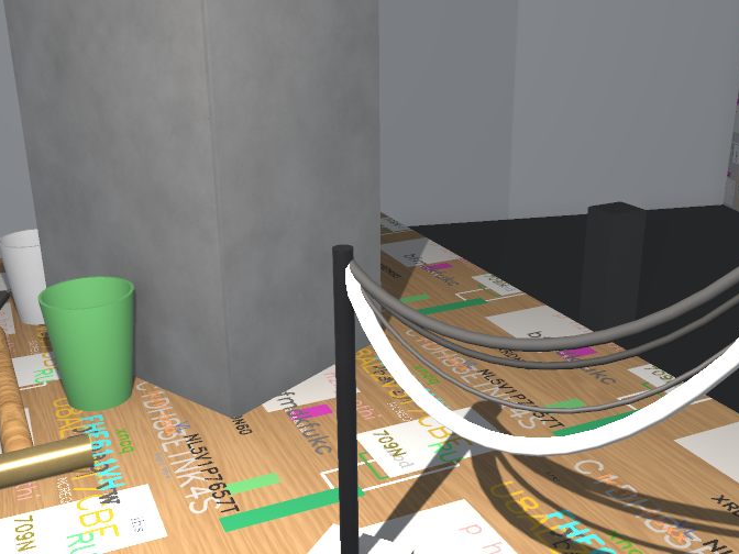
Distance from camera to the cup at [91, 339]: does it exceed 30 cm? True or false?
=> True
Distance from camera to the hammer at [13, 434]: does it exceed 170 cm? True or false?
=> False
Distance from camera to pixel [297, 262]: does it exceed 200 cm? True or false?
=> False
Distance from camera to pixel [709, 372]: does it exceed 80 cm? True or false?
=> False
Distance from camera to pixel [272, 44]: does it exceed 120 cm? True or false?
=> False
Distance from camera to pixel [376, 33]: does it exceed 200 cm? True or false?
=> False
